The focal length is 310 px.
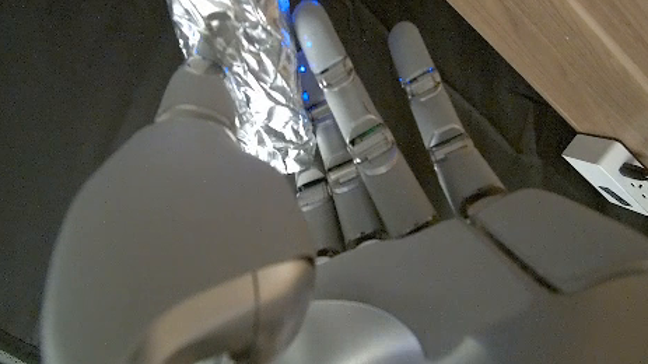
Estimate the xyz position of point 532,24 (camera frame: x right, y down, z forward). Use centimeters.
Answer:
(25.8, -17.9, 37.9)

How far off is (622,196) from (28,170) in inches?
36.24

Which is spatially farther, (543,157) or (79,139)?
(543,157)

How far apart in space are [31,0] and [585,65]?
0.723 meters

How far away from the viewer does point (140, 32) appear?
1.407 feet

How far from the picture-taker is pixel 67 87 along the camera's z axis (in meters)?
0.439

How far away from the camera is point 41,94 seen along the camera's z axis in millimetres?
438

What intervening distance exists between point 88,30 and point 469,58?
0.569 m

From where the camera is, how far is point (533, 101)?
1.720ft

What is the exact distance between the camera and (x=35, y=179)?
0.468 meters

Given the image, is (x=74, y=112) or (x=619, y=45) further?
(x=74, y=112)

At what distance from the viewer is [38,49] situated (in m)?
0.424

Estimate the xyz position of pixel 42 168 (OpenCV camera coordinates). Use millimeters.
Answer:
(-422, -19, 464)

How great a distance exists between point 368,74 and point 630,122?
1.166 ft

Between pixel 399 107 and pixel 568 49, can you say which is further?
pixel 399 107

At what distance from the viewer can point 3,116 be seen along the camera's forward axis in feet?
1.454

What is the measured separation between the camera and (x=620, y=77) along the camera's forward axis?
1.174 feet
